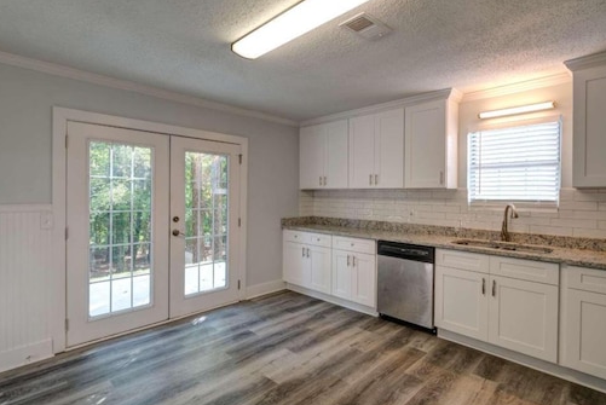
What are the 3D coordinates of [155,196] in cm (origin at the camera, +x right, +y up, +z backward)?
(-153, 7, -329)

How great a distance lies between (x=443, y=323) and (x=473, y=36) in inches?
97.8

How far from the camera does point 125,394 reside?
225cm

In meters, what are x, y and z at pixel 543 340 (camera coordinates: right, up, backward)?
(1.87, -1.07, -2.52)

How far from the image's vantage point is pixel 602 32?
2.05m

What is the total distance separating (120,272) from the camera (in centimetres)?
312

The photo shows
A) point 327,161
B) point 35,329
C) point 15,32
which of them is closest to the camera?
point 15,32

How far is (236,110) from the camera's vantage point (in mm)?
3979

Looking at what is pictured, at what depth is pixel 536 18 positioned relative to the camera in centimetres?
191

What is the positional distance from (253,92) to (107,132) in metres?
1.47

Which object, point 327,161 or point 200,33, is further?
point 327,161

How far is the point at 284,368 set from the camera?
8.53 feet

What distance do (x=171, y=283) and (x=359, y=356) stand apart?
2.09 metres

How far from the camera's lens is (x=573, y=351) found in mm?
2389

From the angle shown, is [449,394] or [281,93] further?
[281,93]

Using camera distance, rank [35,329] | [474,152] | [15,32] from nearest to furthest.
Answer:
[15,32]
[35,329]
[474,152]

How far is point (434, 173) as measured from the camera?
134 inches

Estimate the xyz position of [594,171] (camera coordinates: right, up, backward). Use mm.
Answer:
(2280, 250, -2502)

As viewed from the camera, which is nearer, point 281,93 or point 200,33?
point 200,33

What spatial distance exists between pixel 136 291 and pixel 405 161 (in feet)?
10.5

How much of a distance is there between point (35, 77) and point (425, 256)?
12.6 ft

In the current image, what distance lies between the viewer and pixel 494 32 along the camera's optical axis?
2075 mm

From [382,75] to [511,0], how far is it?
120 centimetres
